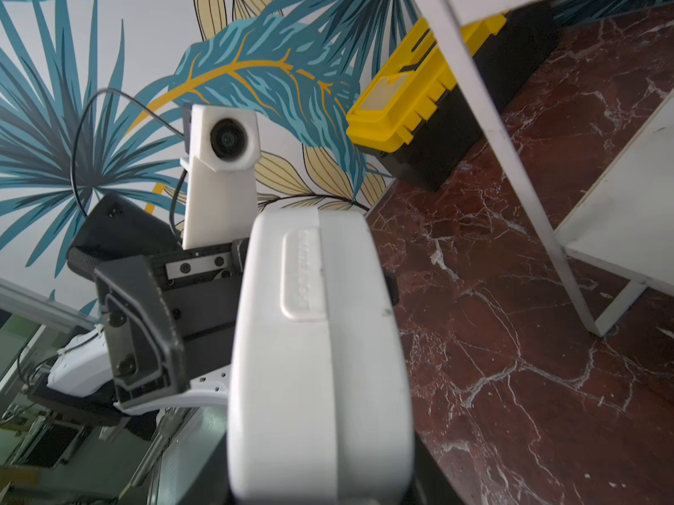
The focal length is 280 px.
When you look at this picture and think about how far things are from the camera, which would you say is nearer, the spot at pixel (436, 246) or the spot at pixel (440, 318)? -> the spot at pixel (440, 318)
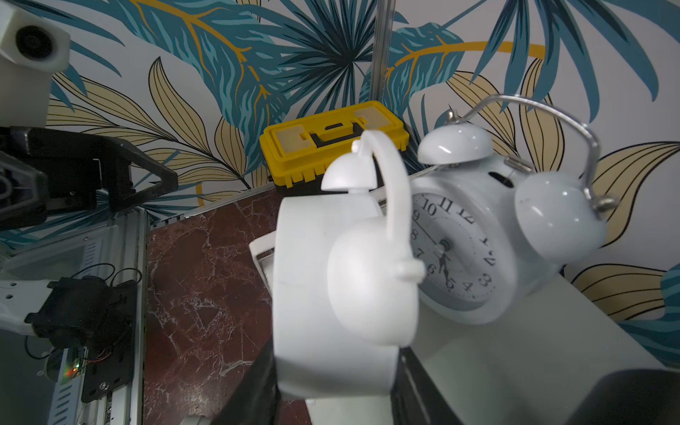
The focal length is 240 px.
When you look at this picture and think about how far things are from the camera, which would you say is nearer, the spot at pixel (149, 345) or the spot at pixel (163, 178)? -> the spot at pixel (163, 178)
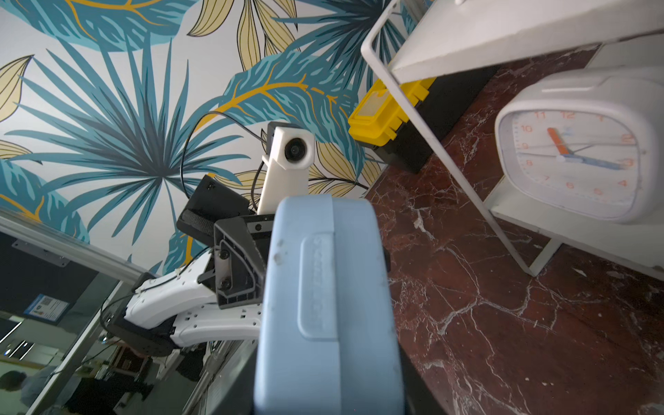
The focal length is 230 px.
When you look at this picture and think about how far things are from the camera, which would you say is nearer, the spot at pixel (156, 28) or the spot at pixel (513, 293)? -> the spot at pixel (513, 293)
